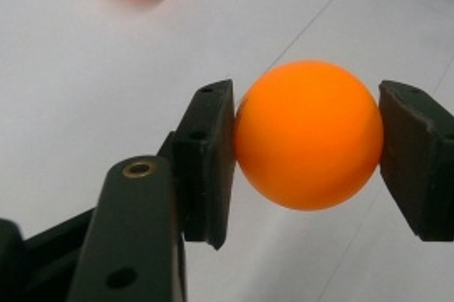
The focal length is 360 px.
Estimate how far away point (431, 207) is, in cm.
8.5
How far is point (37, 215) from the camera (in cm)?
16.7
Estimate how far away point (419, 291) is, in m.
0.170
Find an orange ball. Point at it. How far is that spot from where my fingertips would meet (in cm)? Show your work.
Where the fingertips would meet: at (298, 126), depth ≈ 10.8 cm
Orange ball: at (309, 138), depth ≈ 9.2 cm
Forward = object depth - fingertip depth = 9.2 - 10.8 = -1.6 cm
Right of the fingertips ≈ 0.2 cm
Down from the fingertips ≈ 0.4 cm
Distance = sqrt(forward^2 + right^2 + down^2) = sqrt((-1.6)^2 + 0.2^2 + 0.4^2) = 1.7 cm
